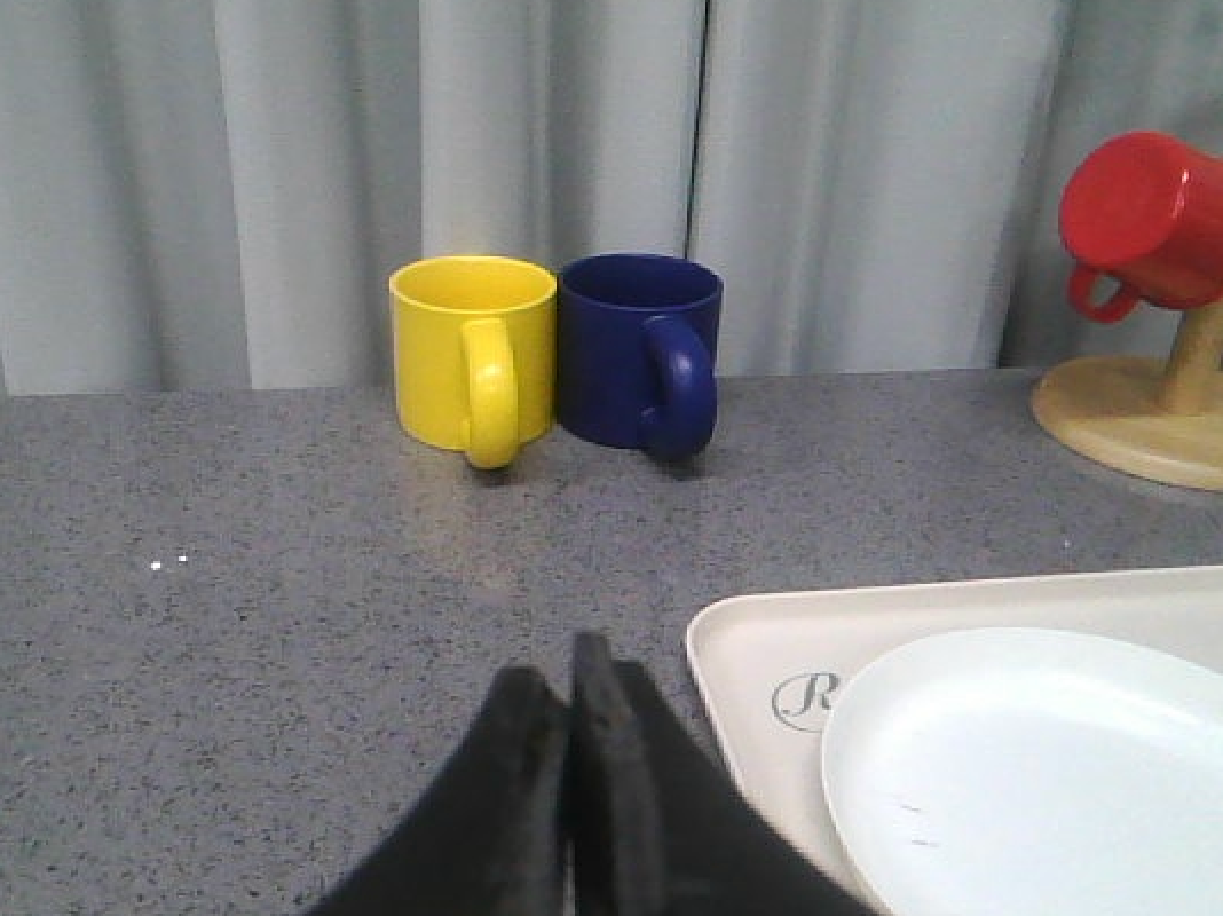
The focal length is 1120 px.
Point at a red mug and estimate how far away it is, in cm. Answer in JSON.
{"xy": [1166, 218], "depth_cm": 50.7}
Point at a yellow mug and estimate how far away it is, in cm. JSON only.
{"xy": [468, 314], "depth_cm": 56.0}
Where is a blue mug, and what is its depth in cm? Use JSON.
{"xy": [637, 314], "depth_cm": 56.6}
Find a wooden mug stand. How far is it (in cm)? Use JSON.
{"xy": [1176, 420], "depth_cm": 61.8}
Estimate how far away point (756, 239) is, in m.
0.651
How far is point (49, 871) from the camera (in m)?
0.351
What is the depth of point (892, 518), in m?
0.547
